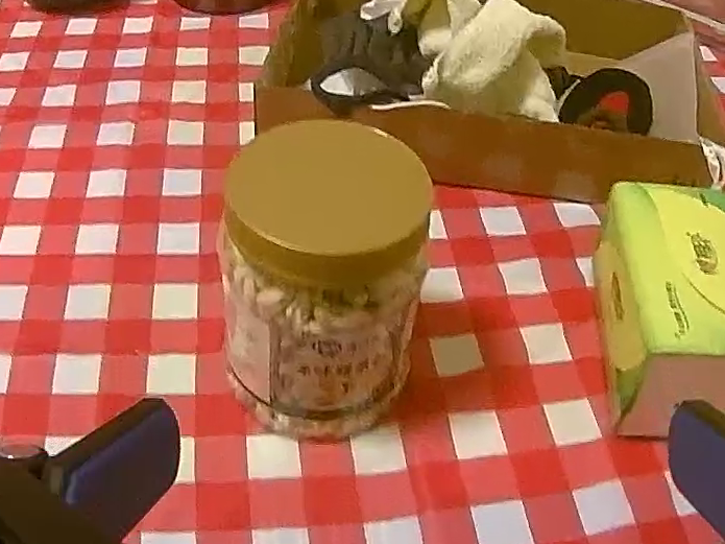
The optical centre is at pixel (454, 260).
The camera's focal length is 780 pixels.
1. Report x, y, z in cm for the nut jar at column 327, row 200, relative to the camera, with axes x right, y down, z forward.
(-4.2, -0.8, 33.5)
